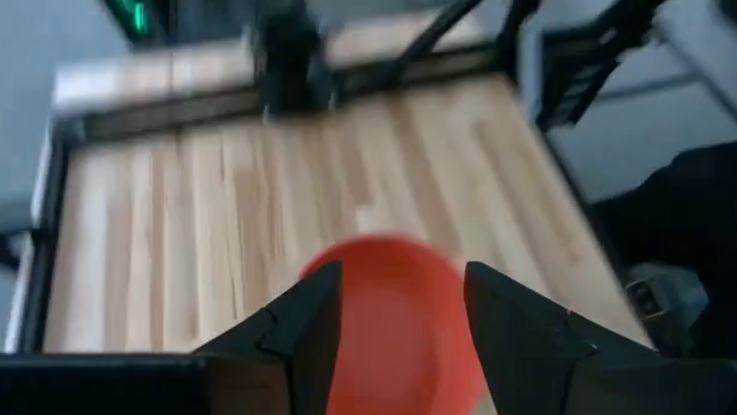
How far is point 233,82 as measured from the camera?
0.668 m

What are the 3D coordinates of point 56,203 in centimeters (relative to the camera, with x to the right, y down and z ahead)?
(-45.0, -0.6, 56.1)

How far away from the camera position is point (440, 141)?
62.2 centimetres

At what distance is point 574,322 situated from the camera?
0.069m

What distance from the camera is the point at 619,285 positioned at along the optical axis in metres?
0.502

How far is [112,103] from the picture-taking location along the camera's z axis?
2.126ft

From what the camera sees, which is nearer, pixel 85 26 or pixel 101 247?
pixel 101 247

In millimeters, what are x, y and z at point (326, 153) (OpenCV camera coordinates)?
(-66, -85, 612)

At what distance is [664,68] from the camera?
2018mm

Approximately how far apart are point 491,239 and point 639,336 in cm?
21.5

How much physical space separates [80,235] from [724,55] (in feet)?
9.600

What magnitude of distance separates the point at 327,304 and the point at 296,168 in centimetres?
53.2

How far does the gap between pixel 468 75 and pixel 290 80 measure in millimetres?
314

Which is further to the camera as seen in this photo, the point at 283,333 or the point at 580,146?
the point at 580,146

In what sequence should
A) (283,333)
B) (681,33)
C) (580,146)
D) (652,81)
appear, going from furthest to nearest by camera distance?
(681,33)
(652,81)
(580,146)
(283,333)

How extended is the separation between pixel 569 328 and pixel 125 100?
0.760m

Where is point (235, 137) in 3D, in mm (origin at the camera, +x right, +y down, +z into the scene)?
(-214, -112, 628)

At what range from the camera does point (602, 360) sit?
5.6 centimetres

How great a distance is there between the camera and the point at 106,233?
54.7 centimetres

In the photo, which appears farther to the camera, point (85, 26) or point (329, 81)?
point (85, 26)

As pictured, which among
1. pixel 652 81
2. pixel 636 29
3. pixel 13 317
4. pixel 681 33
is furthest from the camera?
pixel 681 33

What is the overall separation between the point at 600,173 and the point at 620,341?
1828 millimetres

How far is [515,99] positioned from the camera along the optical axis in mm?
663
